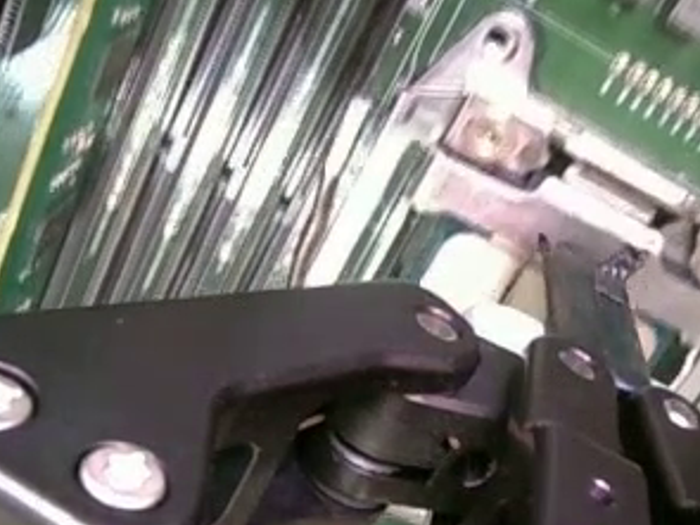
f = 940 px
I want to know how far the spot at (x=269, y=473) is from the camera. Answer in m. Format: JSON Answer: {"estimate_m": 0.104}
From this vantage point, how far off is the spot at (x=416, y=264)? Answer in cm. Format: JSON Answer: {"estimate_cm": 16.1}
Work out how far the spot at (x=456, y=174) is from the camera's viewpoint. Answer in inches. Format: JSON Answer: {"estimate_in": 6.0}
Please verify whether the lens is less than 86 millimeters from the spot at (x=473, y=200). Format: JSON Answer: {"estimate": false}
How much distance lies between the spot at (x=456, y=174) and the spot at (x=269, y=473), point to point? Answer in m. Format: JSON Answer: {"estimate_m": 0.067}
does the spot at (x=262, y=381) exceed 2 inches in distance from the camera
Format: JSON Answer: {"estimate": true}
